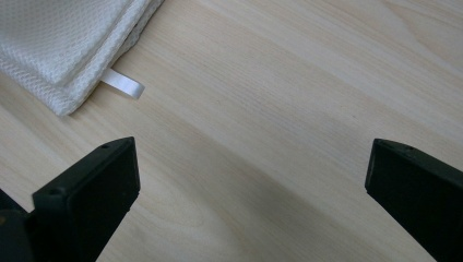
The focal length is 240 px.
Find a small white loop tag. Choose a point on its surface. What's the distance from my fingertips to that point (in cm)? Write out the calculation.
Where the fingertips would meet: at (249, 144), depth ≈ 11.2 cm
Small white loop tag: at (122, 84), depth ≈ 16.8 cm
Forward = object depth − fingertip depth = 16.8 − 11.2 = 5.6 cm
Right of the fingertips ≈ -8.6 cm
Down from the fingertips ≈ -3.9 cm
Distance = √(forward² + right² + down²) = √(5.6² + (-8.6)² + (-3.9)²) = 11.0 cm
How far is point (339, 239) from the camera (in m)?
0.142
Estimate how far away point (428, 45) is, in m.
0.161
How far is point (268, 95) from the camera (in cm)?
16.2
